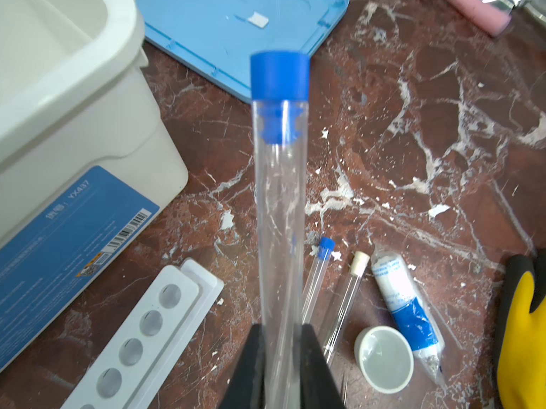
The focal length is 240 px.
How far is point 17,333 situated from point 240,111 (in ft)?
0.93

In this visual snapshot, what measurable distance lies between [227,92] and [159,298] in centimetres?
24.2

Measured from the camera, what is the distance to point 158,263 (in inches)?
9.93

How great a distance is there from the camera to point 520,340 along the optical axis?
8.12 inches

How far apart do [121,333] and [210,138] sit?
0.20 m

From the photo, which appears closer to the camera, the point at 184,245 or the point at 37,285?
the point at 37,285

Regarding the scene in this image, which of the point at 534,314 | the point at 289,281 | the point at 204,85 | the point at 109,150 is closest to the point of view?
the point at 289,281

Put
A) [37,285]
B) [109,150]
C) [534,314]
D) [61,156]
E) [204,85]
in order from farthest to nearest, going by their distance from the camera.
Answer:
1. [204,85]
2. [534,314]
3. [37,285]
4. [109,150]
5. [61,156]

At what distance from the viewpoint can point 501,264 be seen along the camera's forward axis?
24.9 cm

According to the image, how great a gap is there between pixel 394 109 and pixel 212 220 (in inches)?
10.66

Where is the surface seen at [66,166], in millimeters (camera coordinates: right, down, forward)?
(-116, -20, 140)

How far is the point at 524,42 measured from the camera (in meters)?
0.35

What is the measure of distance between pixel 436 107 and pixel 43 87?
389 mm

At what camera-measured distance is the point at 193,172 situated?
0.28m

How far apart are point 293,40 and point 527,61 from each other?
35.5 centimetres

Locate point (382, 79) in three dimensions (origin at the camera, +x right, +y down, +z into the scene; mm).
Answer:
(155, -164, 325)

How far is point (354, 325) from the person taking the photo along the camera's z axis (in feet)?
0.77

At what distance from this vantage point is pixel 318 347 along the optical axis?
0.258 feet

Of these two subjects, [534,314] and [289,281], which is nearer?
[289,281]

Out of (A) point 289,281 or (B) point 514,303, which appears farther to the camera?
(B) point 514,303

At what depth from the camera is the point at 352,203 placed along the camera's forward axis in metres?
0.27

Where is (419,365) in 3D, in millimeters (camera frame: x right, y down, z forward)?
(142, 145, 222)

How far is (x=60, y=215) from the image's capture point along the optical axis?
6.22 inches
